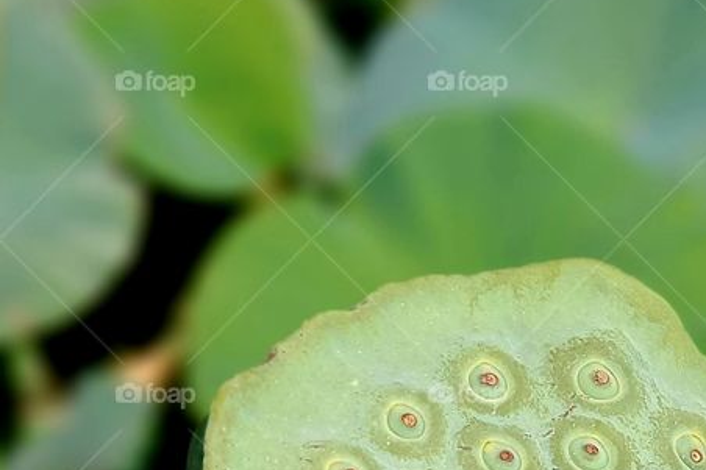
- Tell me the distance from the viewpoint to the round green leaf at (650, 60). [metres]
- 1.916 m.
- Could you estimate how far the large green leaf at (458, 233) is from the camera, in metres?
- 1.690 m.
